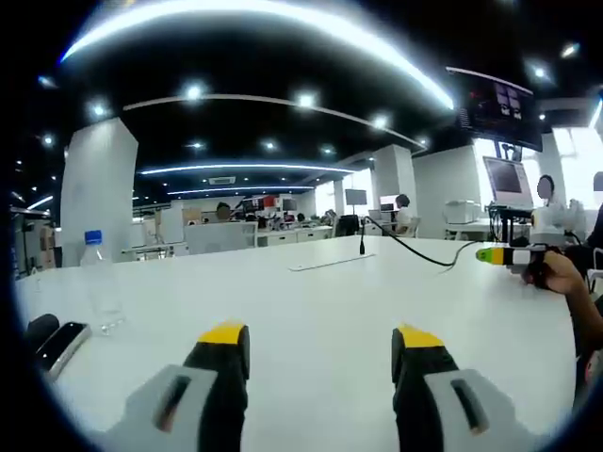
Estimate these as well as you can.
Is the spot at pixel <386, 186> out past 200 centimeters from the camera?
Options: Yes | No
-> Yes
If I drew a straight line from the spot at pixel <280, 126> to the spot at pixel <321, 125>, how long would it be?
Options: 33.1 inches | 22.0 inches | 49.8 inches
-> 33.1 inches
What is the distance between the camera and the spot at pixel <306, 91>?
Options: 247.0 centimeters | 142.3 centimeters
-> 247.0 centimeters
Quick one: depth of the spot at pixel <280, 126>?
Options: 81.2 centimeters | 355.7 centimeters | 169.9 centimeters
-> 355.7 centimeters
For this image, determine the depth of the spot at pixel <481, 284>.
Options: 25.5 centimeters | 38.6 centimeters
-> 25.5 centimeters
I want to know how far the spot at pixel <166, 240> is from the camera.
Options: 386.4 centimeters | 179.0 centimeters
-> 179.0 centimeters
